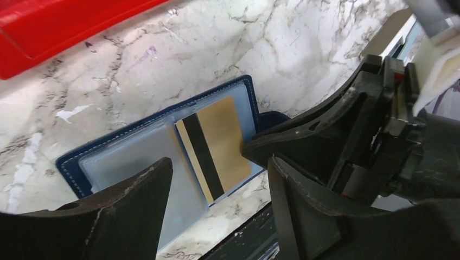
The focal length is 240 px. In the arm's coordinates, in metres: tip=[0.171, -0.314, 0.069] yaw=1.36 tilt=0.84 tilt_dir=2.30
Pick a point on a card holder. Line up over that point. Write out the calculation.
Card holder: pixel (104, 162)
Going straight down, the gripper lands at: (190, 145)
Error right in the picture ~ -0.061 m
Error up in the picture ~ -0.002 m
Picture right, in the arm's axes = (cos(yaw), sin(yaw)) = (cos(1.36), sin(1.36)) = (0.209, 0.978)
Picture up, in the arm's axes = (-sin(yaw), cos(yaw)) = (-0.978, 0.209)
Move = error right * picture right + error up * picture up = -0.061 * (0.209, 0.978) + (-0.002) * (-0.978, 0.209) = (-0.011, -0.060) m
Goal = tip + move = (0.171, -0.314) + (-0.011, -0.060) = (0.160, -0.374) m
Length of the move = sqrt((-0.011)**2 + (-0.060)**2) = 0.061 m
Lined up to begin with (within 0.02 m)? 0.061 >= 0.02, so no
